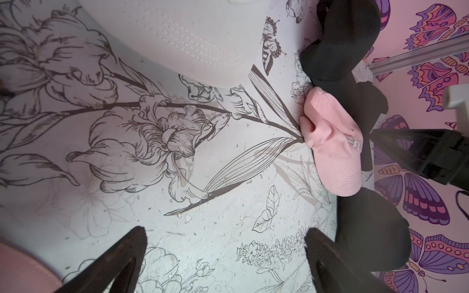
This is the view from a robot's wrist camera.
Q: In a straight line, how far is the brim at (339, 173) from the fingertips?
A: 293 mm
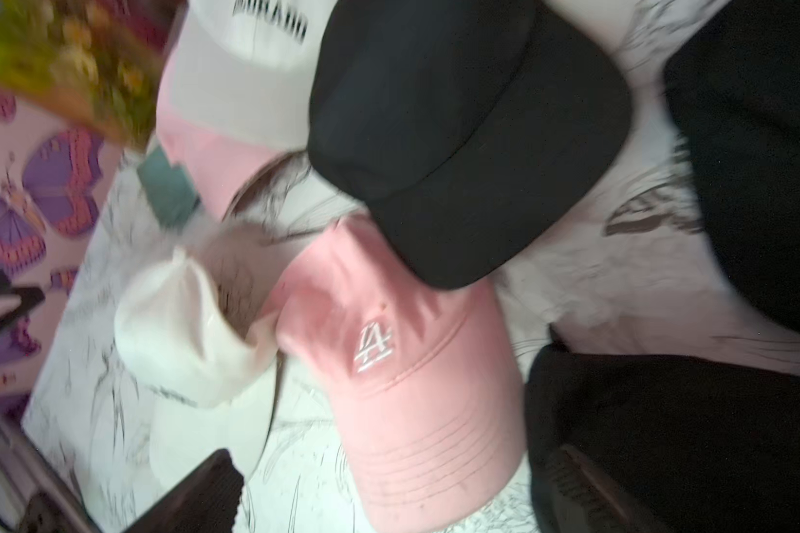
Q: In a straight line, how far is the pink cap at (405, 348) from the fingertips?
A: 107 mm
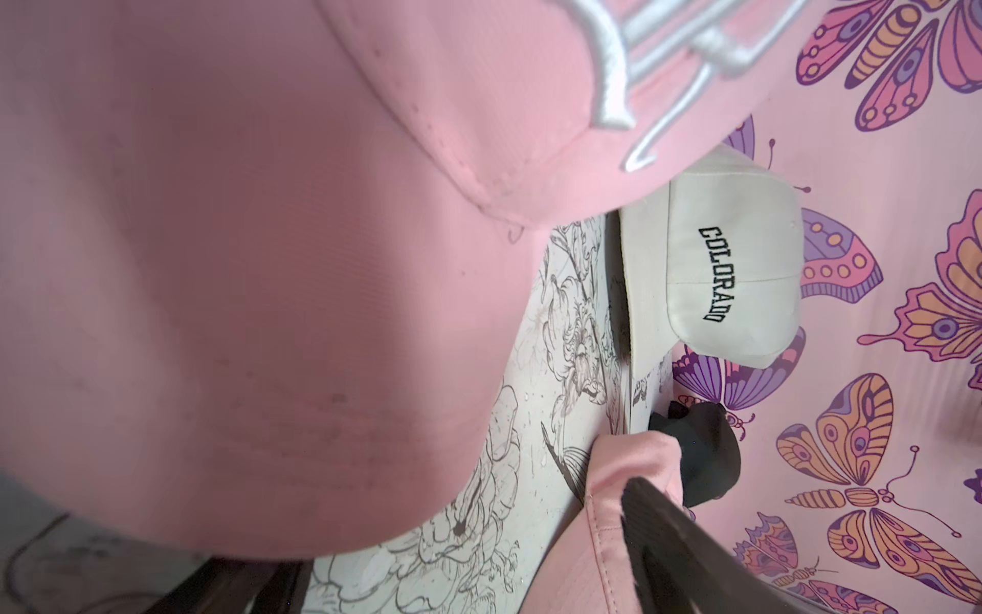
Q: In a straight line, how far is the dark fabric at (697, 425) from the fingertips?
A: 417 mm
